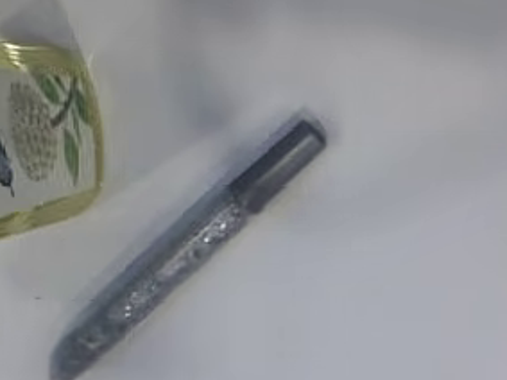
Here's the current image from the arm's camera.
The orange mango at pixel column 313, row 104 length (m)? Orange mango not found.
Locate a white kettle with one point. Not in the image.
